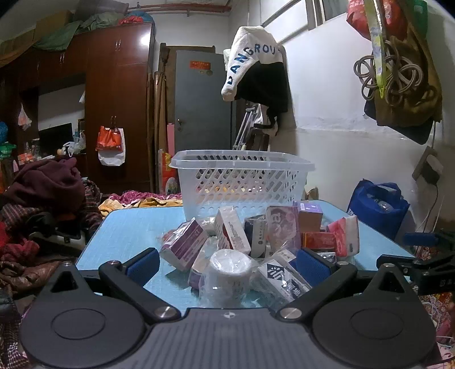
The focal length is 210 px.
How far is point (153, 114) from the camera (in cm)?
239.3
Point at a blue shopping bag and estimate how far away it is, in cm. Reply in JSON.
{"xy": [378, 205], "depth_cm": 63.8}
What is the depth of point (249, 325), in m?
0.055
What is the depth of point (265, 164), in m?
0.372
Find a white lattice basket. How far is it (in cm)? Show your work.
Location: (250, 181)
Endpoints: (180, 184), (305, 184)
Size in the image = 305 - 180 = 125 px
Actual size ~ 25.0 cm
Distance from the camera = focal length * actual size / size in the image = 210 * 25.0 / 125 = 42.0 cm
